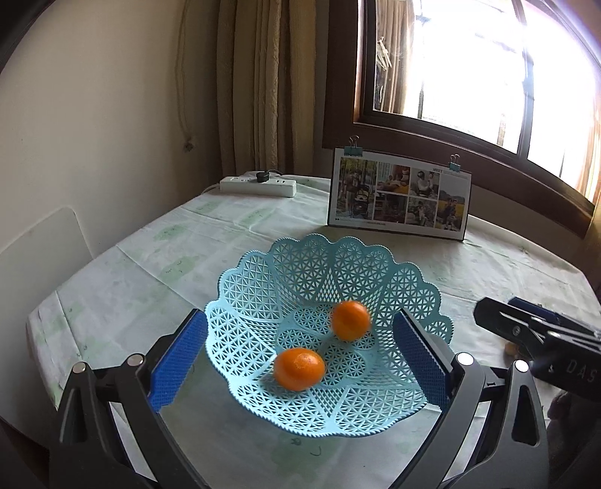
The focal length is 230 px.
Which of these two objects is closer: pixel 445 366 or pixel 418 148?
pixel 445 366

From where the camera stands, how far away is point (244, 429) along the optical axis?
0.451ft

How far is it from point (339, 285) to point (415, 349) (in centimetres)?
18.3

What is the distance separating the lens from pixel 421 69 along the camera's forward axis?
0.652 meters

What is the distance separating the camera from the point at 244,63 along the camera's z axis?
609mm

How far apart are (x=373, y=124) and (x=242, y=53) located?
1.860ft

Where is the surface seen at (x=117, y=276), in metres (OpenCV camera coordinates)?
(-0.273, 0.045, 0.268)

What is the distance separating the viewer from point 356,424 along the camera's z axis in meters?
0.117

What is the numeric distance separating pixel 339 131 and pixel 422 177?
514 mm

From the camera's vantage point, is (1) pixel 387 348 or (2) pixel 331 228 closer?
(1) pixel 387 348

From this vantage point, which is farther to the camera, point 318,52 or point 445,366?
point 318,52

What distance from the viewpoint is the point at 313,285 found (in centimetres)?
26.6

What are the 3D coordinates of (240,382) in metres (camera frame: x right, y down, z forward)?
(-0.042, 0.097, 0.142)

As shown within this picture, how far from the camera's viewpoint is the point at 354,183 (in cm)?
38.8

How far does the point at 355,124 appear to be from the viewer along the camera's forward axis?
737mm

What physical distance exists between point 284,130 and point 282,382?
0.782 meters

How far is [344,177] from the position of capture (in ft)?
1.270

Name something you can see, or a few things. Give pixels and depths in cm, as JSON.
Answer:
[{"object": "smaller orange", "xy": [298, 368], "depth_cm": 15.6}, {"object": "light-blue lattice basket", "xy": [326, 271], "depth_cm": 27.1}, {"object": "bigger orange", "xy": [350, 320], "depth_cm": 20.0}]
